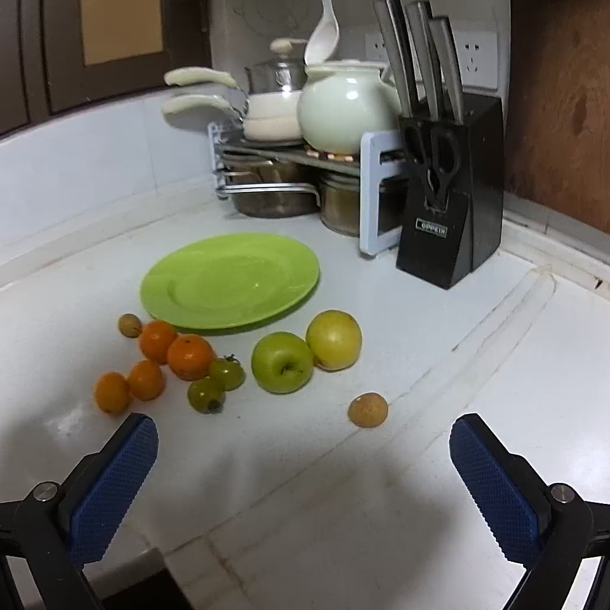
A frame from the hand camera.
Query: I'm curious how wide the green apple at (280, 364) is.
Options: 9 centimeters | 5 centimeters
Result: 5 centimeters
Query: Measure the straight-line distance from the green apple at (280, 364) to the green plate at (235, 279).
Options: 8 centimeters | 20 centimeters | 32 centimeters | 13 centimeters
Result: 20 centimeters
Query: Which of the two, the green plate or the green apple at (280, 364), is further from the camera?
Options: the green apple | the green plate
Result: the green plate
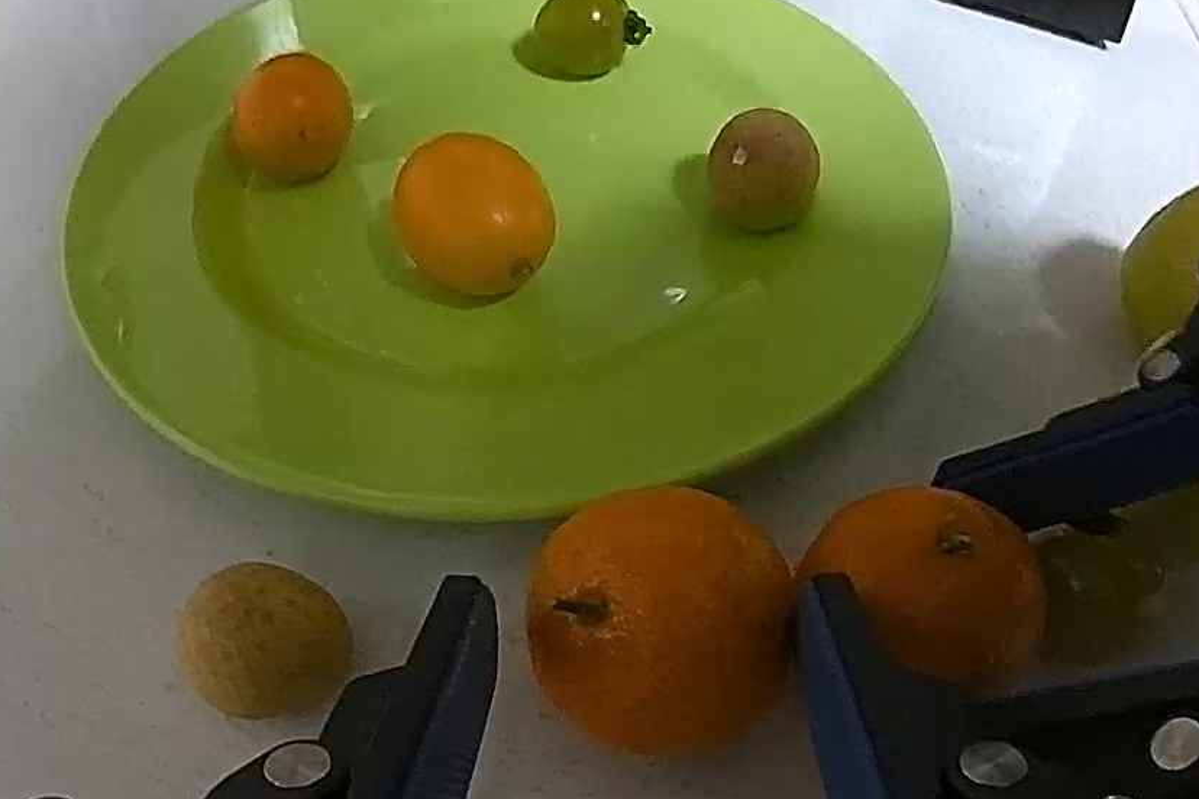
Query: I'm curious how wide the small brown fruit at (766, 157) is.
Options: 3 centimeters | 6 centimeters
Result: 3 centimeters
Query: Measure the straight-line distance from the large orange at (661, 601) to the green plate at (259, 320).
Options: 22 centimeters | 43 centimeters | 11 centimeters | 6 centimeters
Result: 11 centimeters
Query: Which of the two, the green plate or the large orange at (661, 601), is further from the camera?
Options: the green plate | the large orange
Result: the green plate
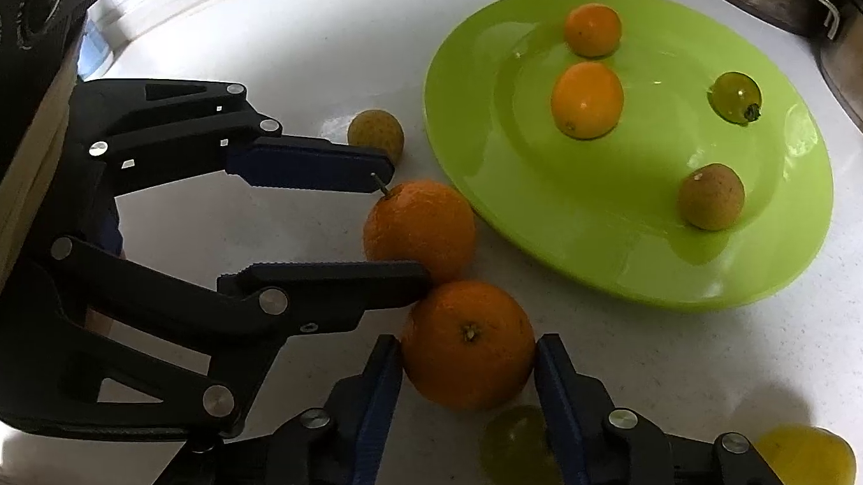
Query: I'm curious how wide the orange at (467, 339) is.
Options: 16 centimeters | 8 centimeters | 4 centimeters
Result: 4 centimeters
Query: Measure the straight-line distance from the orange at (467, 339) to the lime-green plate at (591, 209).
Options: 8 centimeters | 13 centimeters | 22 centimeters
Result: 8 centimeters
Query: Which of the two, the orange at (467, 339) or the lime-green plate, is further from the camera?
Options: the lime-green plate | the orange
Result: the lime-green plate
